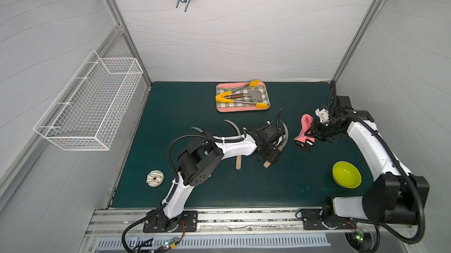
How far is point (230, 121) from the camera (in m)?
1.051
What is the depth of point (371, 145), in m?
0.497
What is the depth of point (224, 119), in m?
1.060
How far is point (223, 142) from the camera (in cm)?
55.3
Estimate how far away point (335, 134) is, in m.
0.707
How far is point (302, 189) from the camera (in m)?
0.832
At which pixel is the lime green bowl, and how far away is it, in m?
(346, 175), 0.866 m
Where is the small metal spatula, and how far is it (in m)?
(256, 95), 1.167 m
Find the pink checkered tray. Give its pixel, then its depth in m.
(237, 96), 1.134 m
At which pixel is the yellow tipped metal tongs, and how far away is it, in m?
(220, 97), 1.116 m
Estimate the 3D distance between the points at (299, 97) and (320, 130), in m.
0.474
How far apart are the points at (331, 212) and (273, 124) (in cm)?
35.5
